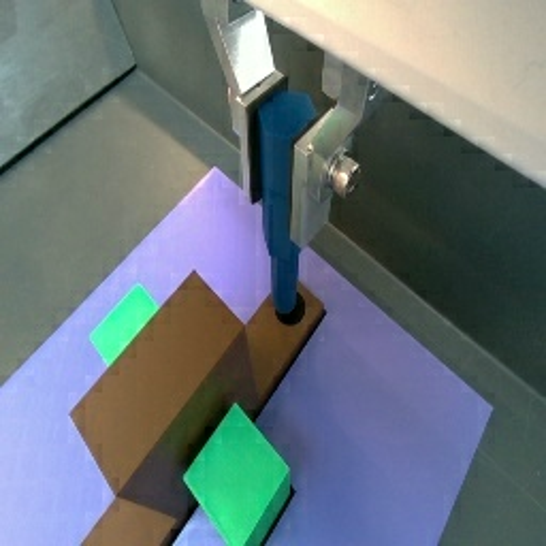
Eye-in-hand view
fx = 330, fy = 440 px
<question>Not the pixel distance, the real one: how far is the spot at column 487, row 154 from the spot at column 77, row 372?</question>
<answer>278 millimeters.</answer>
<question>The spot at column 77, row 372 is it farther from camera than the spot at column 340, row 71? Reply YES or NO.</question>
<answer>YES.</answer>
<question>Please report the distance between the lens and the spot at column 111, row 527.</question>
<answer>163 millimeters.</answer>
